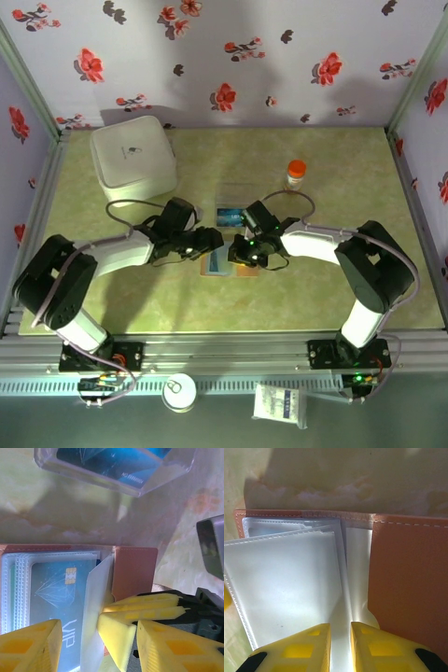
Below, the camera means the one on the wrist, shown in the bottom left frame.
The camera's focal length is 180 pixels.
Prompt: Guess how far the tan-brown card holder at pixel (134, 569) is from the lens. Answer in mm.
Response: 173 millimeters

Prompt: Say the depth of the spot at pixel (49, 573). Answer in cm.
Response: 10.7 centimeters

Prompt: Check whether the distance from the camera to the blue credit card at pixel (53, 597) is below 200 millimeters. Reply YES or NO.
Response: YES

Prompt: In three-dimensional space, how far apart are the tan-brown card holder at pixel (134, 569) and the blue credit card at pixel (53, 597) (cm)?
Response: 8.5 centimeters

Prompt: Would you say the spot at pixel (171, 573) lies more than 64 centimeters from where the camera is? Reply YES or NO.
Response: NO

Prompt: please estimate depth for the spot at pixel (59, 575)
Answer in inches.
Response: 4.4 inches

